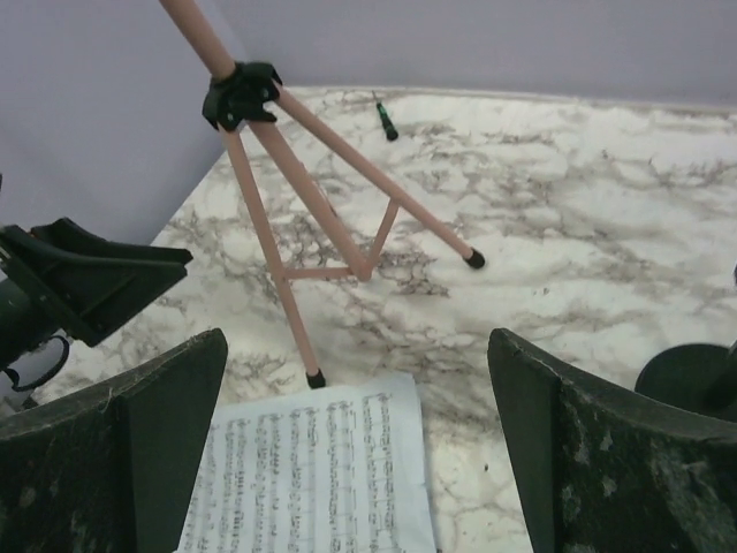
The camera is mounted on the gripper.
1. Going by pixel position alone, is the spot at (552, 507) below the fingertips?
Yes.
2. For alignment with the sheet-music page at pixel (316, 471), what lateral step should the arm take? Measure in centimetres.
5.2 cm left.
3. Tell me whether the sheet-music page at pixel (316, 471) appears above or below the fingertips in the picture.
The sheet-music page at pixel (316, 471) appears below the fingertips in the picture.
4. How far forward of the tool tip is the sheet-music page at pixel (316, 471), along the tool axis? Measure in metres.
0.069 m or so.
